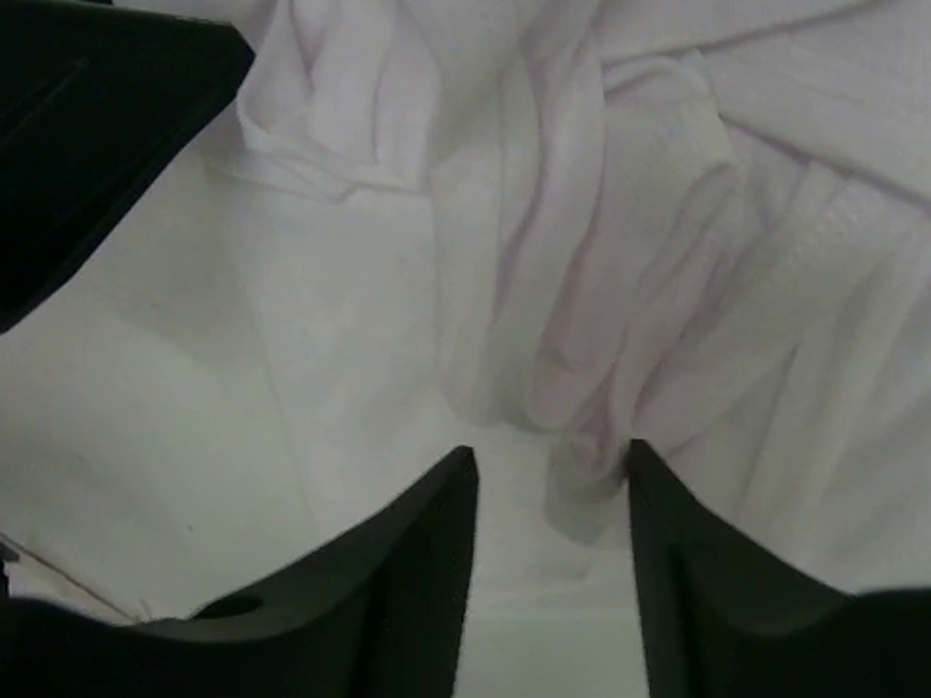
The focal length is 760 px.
<question>Which way should I jog the tool to line it up with the garment at (x=761, y=167), left or right?</question>
<answer>right</answer>
